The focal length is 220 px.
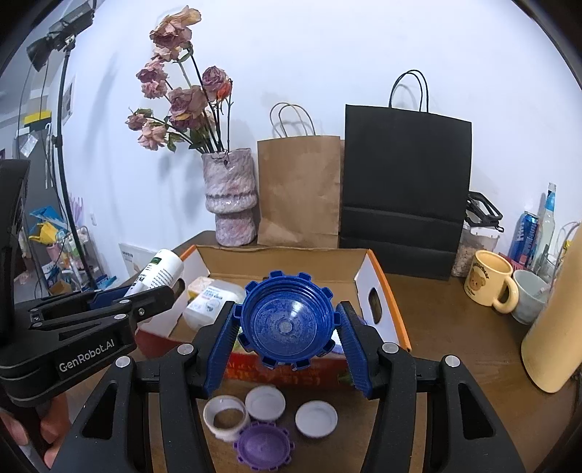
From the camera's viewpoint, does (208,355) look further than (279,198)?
No

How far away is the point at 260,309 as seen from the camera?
110 millimetres

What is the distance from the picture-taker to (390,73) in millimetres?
343

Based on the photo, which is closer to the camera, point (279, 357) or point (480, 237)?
point (279, 357)

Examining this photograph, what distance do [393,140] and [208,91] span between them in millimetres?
352

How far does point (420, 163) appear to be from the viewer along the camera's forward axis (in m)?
0.328

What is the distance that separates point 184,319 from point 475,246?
0.561 meters

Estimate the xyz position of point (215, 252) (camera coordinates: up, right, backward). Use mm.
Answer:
(-12, -137, -406)

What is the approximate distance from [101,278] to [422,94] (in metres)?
2.000

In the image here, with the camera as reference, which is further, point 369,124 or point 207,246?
point 207,246

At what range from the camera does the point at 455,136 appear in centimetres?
27.8

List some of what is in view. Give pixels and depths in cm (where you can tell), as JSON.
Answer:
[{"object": "blue ribbed cap", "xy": [287, 324], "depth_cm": 10.8}, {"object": "table", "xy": [455, 346], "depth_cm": 23.2}, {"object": "purple ribbed cap", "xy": [264, 449]}, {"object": "white ring", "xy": [226, 417]}, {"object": "yellow mug", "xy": [489, 282]}]

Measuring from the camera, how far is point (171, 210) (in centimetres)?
73.6

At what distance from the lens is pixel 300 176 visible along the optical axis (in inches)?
18.36

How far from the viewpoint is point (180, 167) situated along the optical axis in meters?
0.645

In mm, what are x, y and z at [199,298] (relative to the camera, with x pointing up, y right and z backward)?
(-75, -129, -300)

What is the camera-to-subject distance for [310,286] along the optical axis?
0.377 ft

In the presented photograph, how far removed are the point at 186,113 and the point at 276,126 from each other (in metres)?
0.228
